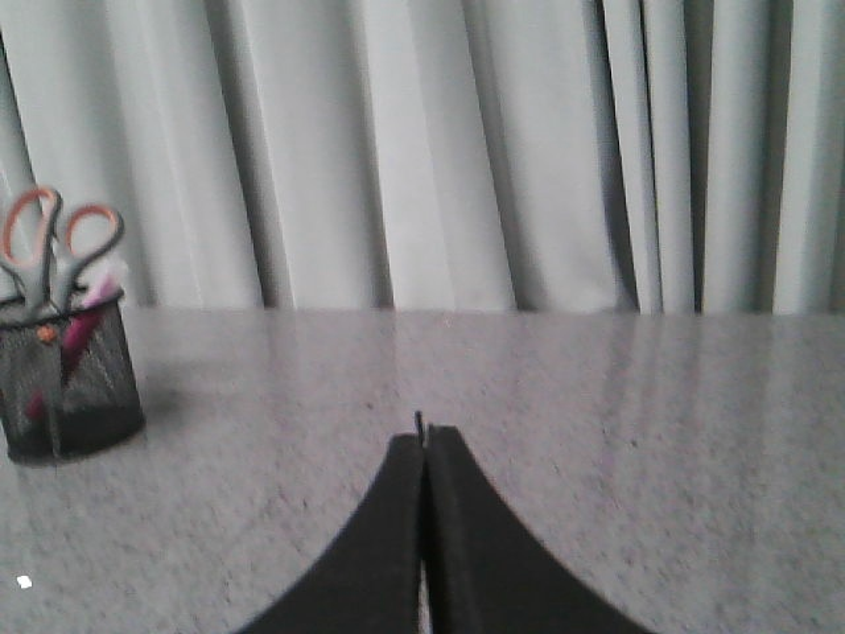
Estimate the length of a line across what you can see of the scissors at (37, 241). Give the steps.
Physical size: about 6.4 cm
Edge pixels: (6, 218), (81, 273)
Size in the image = sqrt((81 - 6)^2 + (273 - 218)^2) = 93 px
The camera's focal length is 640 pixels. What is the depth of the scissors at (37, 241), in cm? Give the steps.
Distance from the camera = focal length * physical size / size in the image = 640 * 6.4 / 93 = 44.0 cm
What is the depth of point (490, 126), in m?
0.637
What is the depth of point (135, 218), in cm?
78.4
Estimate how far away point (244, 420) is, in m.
0.437
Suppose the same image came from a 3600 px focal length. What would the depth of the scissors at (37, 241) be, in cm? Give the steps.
Distance from the camera = focal length * physical size / size in the image = 3600 * 6.4 / 93 = 247.7 cm
